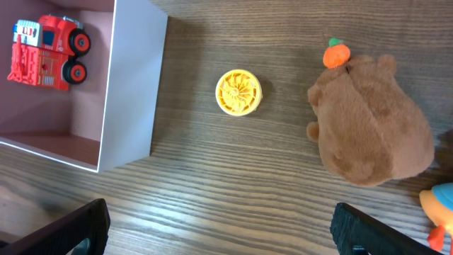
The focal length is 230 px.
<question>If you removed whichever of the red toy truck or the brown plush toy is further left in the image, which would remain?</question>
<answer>The brown plush toy</answer>
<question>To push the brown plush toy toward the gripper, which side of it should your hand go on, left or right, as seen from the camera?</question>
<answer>Right</answer>
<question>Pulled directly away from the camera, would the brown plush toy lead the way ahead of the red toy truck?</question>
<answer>No</answer>
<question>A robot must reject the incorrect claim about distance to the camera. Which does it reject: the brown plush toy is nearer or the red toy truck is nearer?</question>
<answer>The red toy truck is nearer</answer>
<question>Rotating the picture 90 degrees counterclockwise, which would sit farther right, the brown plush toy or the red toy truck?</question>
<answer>The brown plush toy</answer>
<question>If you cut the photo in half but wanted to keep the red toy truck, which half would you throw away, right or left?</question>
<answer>Right</answer>
